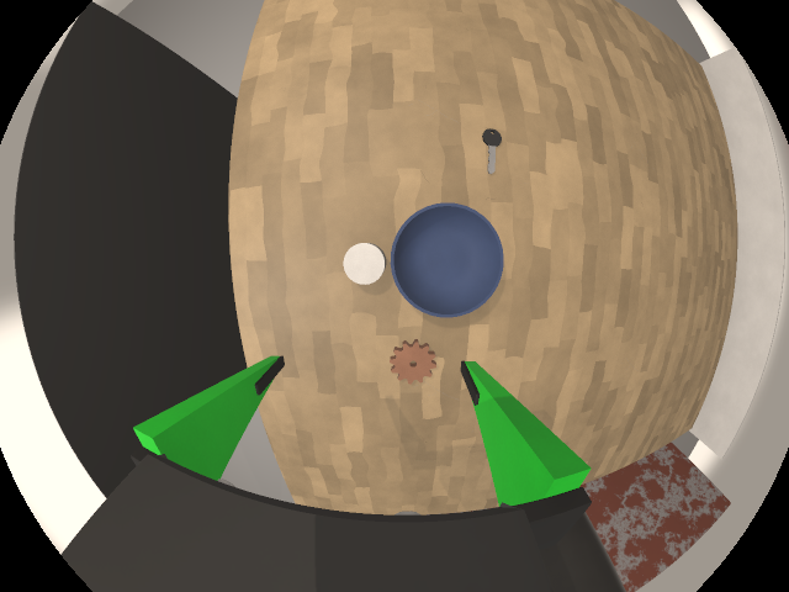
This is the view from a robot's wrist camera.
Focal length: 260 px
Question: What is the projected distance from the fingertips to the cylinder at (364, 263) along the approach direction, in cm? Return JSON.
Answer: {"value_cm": 11.9}

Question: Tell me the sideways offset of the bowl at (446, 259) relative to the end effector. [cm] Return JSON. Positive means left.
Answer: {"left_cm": -5.9}

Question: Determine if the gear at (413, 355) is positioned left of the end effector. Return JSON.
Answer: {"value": false}

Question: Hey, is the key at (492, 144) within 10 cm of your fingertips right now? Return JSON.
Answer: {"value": false}

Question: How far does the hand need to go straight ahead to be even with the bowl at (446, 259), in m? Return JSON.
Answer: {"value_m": 0.137}

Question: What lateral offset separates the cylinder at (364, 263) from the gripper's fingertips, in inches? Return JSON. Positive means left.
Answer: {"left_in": 0.7}

